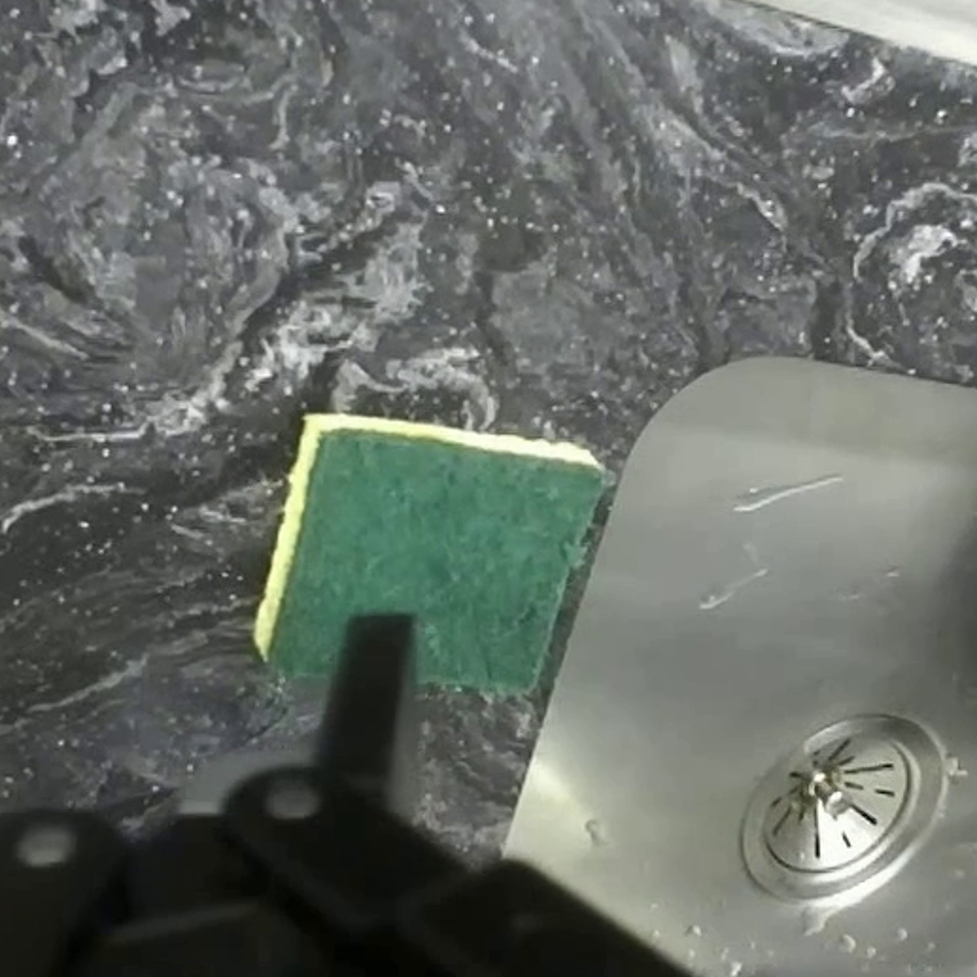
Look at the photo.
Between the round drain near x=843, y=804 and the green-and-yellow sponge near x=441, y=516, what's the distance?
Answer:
approximately 42.5 centimetres
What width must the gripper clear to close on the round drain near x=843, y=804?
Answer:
approximately 11.3 centimetres
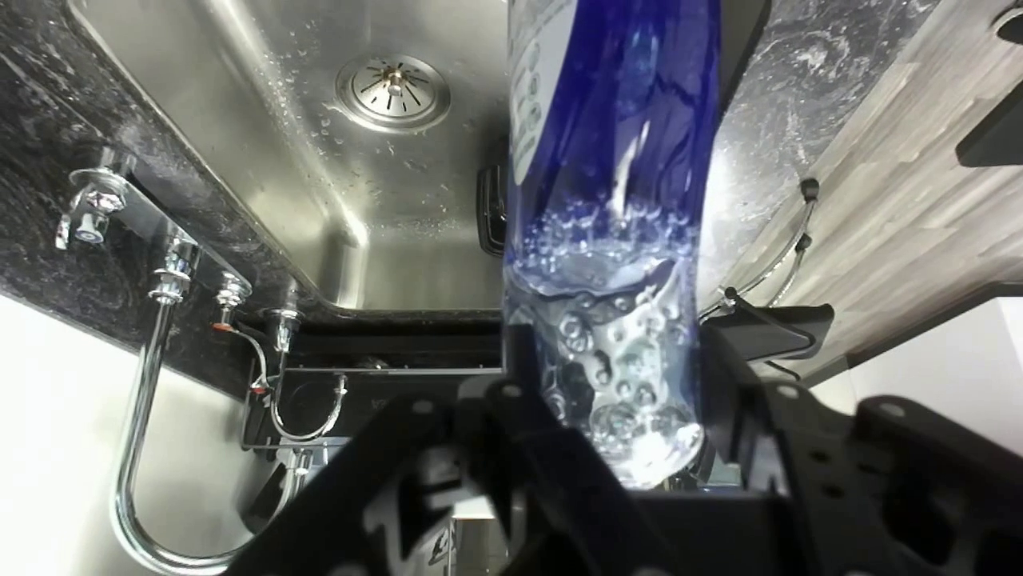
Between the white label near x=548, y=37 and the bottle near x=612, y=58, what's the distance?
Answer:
approximately 1.9 centimetres
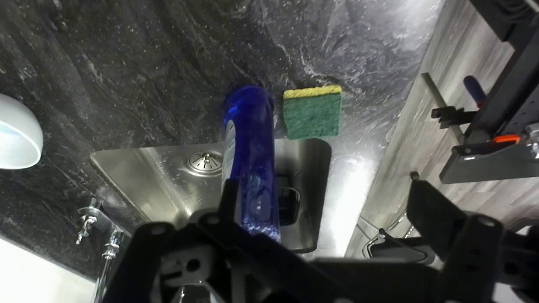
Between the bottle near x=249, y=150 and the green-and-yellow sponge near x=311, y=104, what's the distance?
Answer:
approximately 11.1 centimetres
